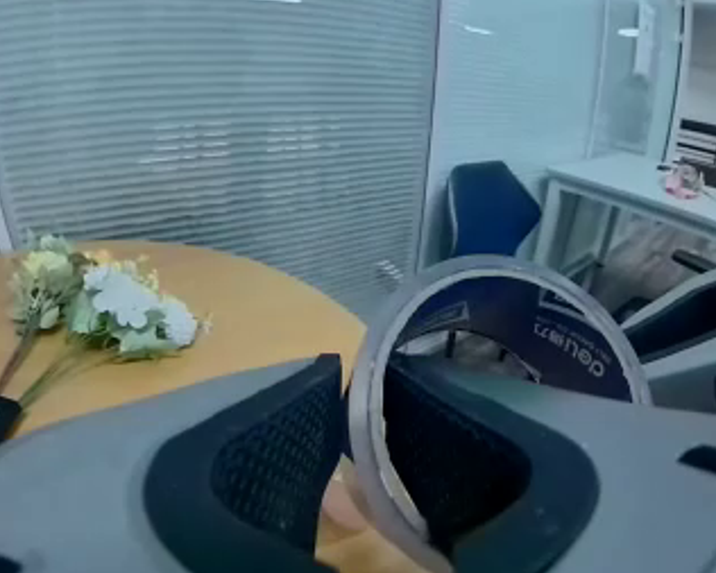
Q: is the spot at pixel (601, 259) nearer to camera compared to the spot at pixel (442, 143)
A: no
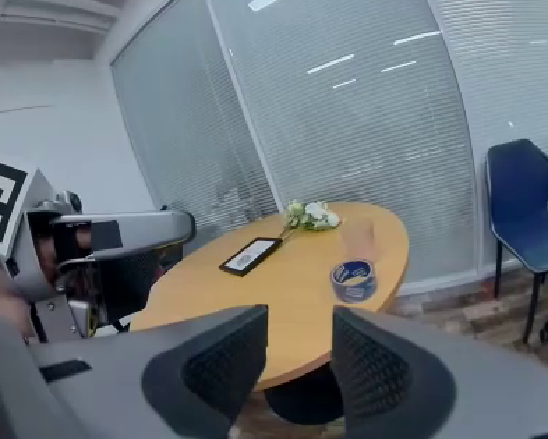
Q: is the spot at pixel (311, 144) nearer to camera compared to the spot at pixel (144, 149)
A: yes
